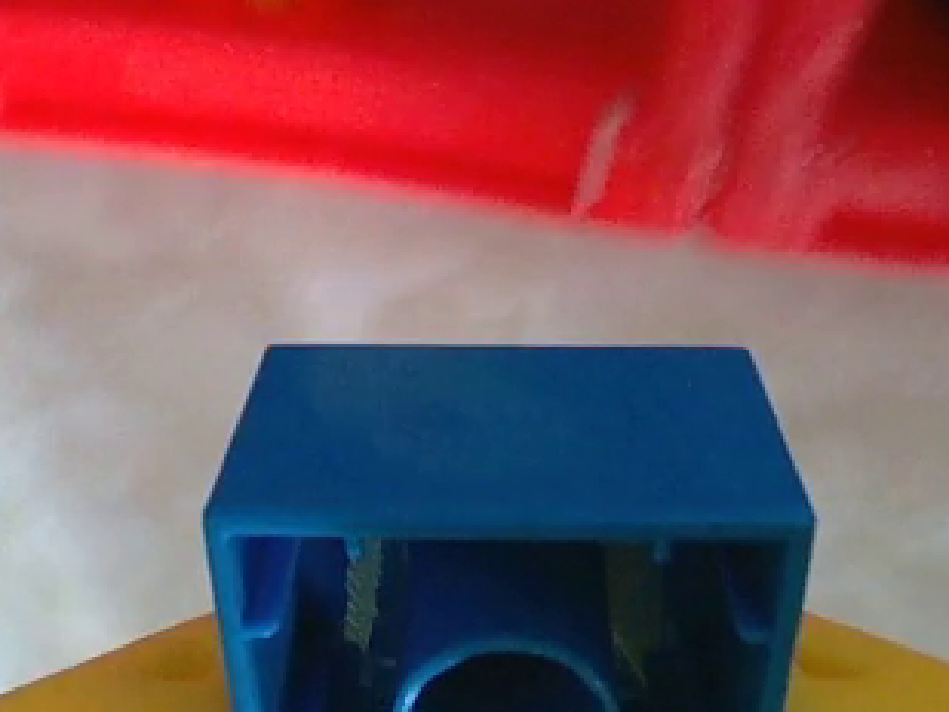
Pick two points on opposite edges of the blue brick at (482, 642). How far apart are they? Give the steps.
True size ≈ 3.1 cm
Edge pixels: (225, 642), (793, 642)
Apparent size = 793 - 225 = 568 px
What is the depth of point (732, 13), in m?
0.140
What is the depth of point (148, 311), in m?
0.216
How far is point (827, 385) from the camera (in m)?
0.208
